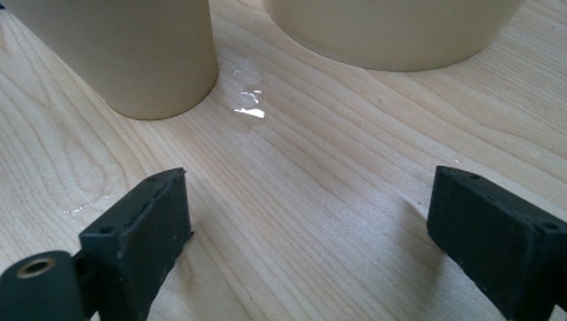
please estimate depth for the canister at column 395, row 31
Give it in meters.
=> Estimated at 0.116 m.
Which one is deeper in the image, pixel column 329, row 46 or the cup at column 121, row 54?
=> The farther one is pixel column 329, row 46.
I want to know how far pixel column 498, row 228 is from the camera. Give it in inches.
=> I'd say 2.5 in.
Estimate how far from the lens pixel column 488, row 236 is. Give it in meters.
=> About 0.067 m from the camera.
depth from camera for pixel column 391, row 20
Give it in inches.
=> I'd estimate 4.4 in.
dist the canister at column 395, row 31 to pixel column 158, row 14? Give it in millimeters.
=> approx 88 mm
